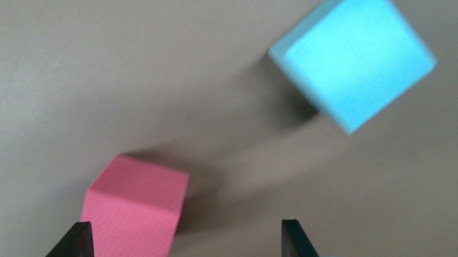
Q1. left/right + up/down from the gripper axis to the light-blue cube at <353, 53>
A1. right 3.5 inches / up 3.5 inches

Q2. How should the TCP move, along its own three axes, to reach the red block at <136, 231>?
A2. left 1.4 inches / down 0.9 inches / forward 1.5 inches

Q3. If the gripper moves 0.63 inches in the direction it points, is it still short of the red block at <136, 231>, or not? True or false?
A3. true

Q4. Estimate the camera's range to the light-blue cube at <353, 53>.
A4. 6.8 inches

